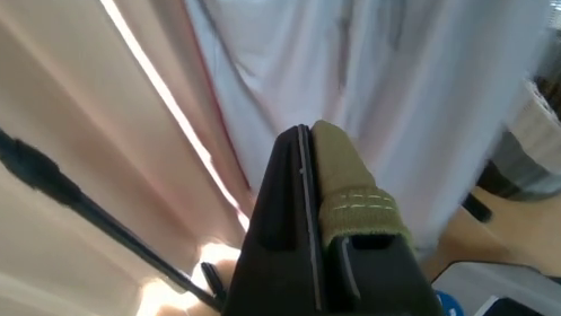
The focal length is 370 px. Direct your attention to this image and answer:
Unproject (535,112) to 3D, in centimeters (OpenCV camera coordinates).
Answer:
(50.1, -9.0, 71.6)

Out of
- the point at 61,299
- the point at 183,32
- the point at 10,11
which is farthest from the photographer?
the point at 61,299

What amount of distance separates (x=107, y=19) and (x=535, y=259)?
1118 mm

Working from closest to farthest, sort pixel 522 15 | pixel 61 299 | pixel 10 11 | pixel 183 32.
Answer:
pixel 522 15, pixel 10 11, pixel 183 32, pixel 61 299

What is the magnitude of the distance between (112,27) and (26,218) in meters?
0.38

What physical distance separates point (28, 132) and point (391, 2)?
0.47 m

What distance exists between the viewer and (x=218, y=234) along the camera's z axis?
1067 mm

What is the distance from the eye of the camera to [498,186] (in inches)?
39.86

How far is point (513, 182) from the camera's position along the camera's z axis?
0.94m

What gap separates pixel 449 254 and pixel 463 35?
0.86 m

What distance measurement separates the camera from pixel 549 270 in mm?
953

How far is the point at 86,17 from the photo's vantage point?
0.42m

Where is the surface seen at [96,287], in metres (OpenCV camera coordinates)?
(-0.430, 0.303, 0.865)

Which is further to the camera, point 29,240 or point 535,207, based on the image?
point 535,207

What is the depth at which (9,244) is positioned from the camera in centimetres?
60.8

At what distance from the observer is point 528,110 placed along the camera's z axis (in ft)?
2.38

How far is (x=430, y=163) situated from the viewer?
44.4cm

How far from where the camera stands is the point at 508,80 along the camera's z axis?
1.030 feet

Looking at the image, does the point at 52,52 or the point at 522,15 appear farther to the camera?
the point at 52,52

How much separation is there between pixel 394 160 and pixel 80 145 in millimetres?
441

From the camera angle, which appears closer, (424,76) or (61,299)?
(424,76)

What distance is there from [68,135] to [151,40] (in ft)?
0.59

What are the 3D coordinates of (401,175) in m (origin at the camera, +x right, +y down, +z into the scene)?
(0.158, 0.023, 0.483)
